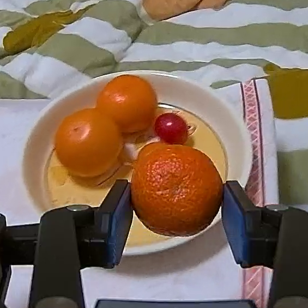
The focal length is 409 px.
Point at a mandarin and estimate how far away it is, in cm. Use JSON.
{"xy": [177, 190], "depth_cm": 12.8}
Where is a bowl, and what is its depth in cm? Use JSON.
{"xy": [38, 151], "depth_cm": 35.2}
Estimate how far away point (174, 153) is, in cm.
13.8
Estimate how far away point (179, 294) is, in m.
0.270
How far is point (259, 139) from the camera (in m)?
0.375
